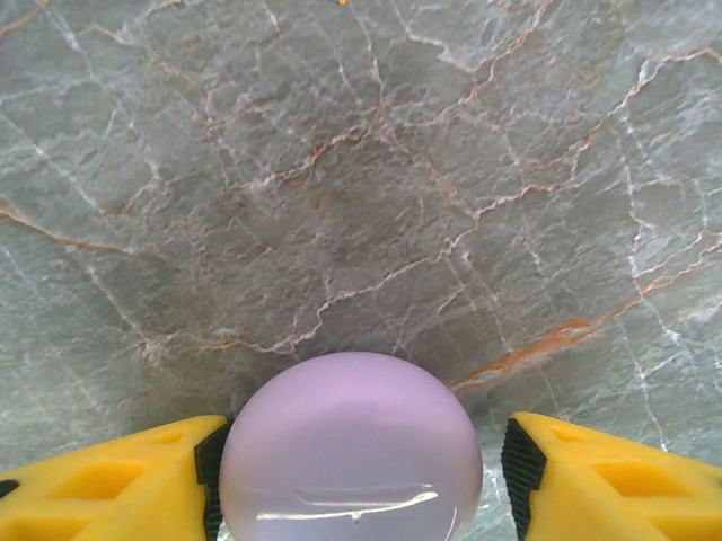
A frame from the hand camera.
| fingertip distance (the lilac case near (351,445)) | 2.2 cm |
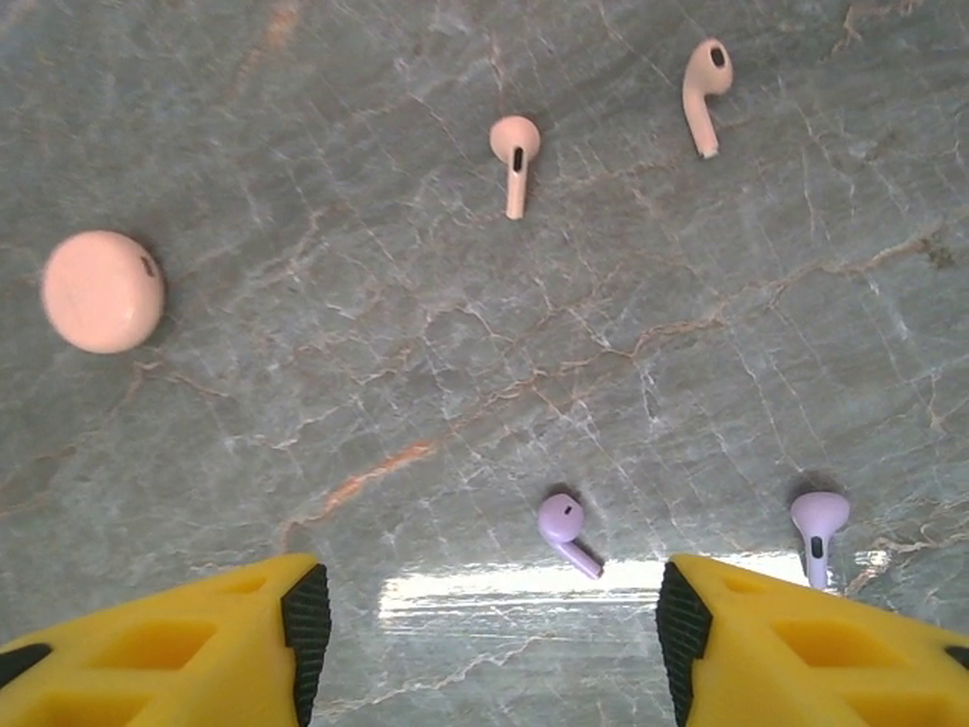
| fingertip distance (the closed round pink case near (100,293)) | 21.4 cm |
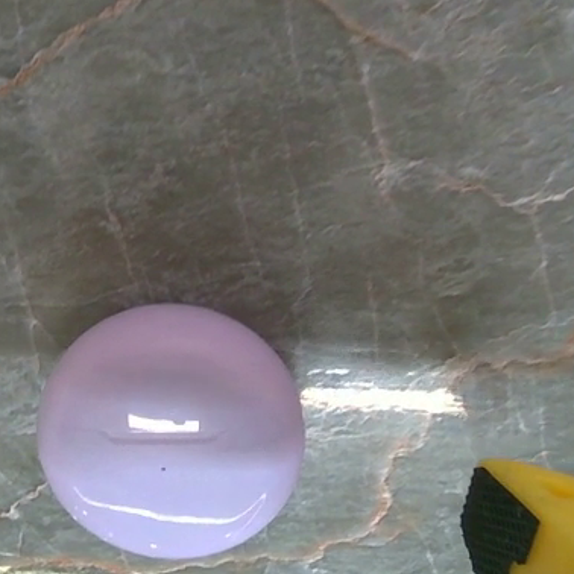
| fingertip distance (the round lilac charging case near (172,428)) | 1.4 cm |
